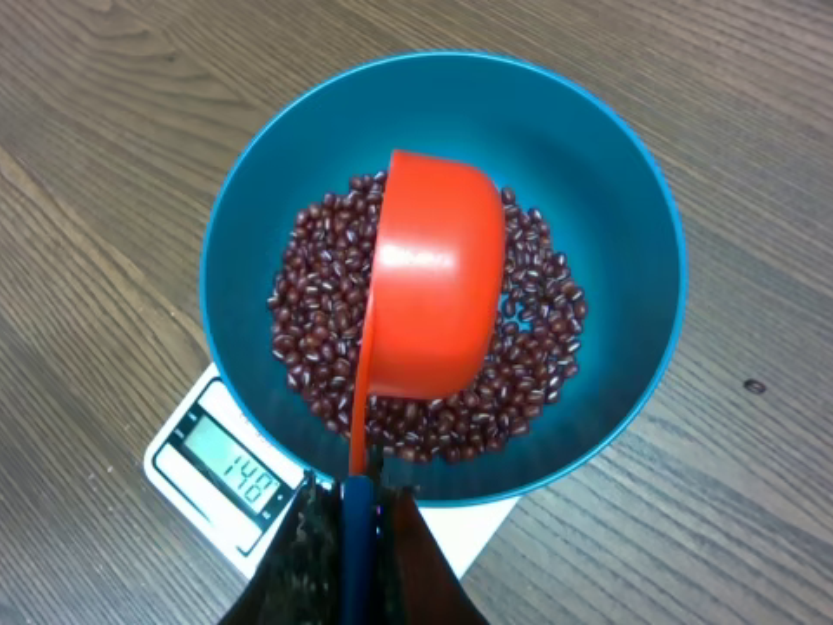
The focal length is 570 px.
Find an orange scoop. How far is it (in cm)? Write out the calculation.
Location: (436, 278)
Edges: (367, 311), (491, 329)
Apparent size = √((491 − 367)² + (329 − 311)²) = 125 px
True size ≈ 2.9 cm
Depth = focal length × true size / apparent size = 570 × 2.9 / 125 = 13.2 cm
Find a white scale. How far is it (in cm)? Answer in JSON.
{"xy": [221, 471], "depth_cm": 27.3}
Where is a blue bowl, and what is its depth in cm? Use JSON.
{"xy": [471, 106], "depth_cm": 23.5}
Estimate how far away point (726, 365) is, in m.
0.272
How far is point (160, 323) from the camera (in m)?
0.316
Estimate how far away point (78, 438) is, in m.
0.303
